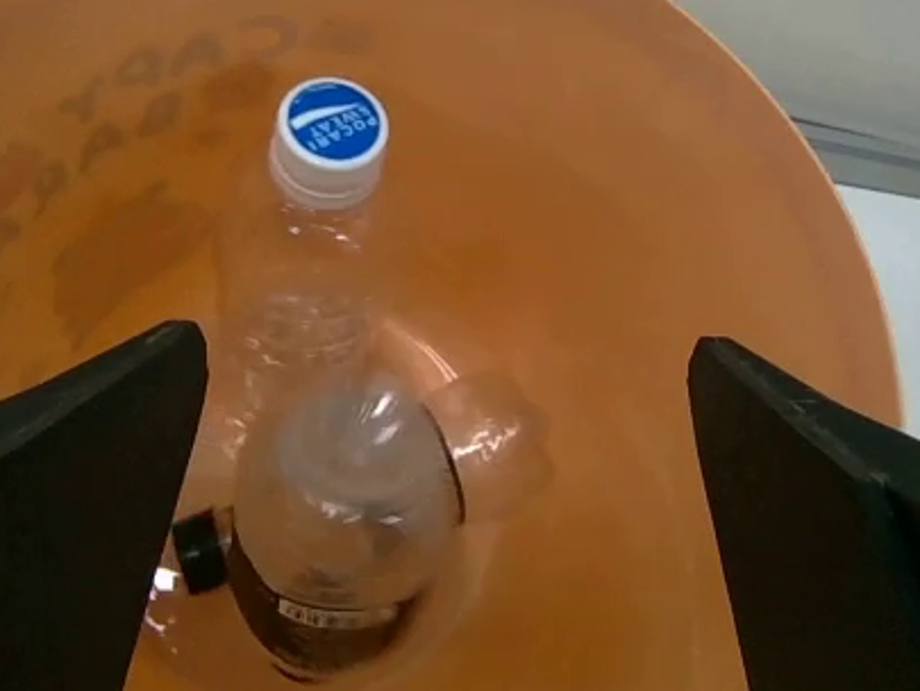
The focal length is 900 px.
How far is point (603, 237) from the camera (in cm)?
29.4
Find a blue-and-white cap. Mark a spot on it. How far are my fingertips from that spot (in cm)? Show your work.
Where the fingertips would meet: pixel (442, 354), depth ≈ 14.9 cm
Blue-and-white cap: pixel (330, 137), depth ≈ 23.1 cm
Forward = object depth - fingertip depth = 23.1 - 14.9 = 8.2 cm
Right of the fingertips ≈ -3.2 cm
Down from the fingertips ≈ -4.7 cm
Distance = sqrt(forward^2 + right^2 + down^2) = sqrt(8.2^2 + (-3.2)^2 + (-4.7)^2) = 10.0 cm
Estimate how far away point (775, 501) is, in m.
0.108
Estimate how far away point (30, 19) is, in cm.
20.3
